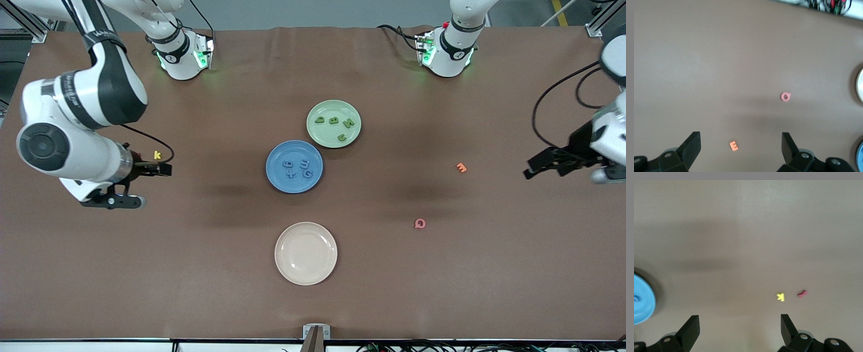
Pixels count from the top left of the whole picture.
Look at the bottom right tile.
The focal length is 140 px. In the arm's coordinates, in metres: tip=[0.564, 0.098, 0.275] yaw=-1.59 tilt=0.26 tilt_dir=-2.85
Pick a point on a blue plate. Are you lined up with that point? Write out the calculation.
Blue plate: at (642, 301)
Spot straight below the gripper: (737, 253)
Offset right in the picture ≈ -0.310 m
Offset up in the picture ≈ -0.144 m
Picture right, in the arm's axes = (cos(yaw), sin(yaw)) = (cos(-1.59), sin(-1.59)) = (-0.019, -1.000)
Picture up, in the arm's axes = (-sin(yaw), cos(yaw)) = (1.000, -0.019)
Move = offset right * picture right + offset up * picture up = -0.310 * (-0.019, -1.000) + (-0.144) * (1.000, -0.019) = (-0.138, 0.313) m
Goal = tip + move = (0.564, 0.098) + (-0.138, 0.313) = (0.426, 0.411) m
Distance to move = sqrt((-0.138)^2 + 0.313^2) = 0.342 m
Lined up (within 0.02 m)? 0.342 >= 0.02, so no
